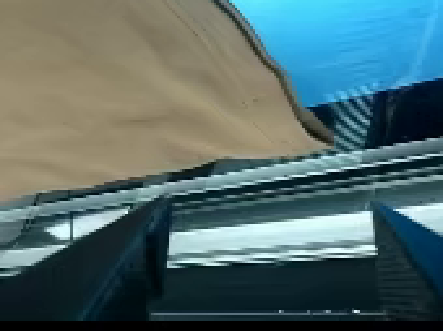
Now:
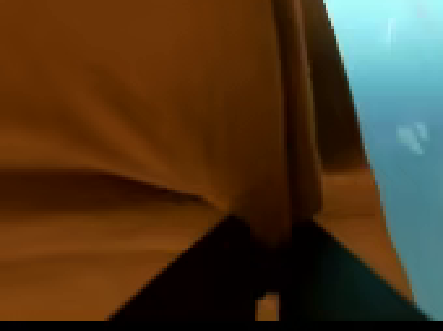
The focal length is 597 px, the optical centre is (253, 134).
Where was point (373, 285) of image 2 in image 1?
on the gripper
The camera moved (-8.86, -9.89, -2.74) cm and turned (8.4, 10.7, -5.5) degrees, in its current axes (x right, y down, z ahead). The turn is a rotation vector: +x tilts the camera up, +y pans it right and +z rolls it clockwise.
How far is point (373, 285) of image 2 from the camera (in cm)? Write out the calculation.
Same point in image 1: it moves with the camera, so can't triangulate
Estimated depth ≈ 11.3 cm
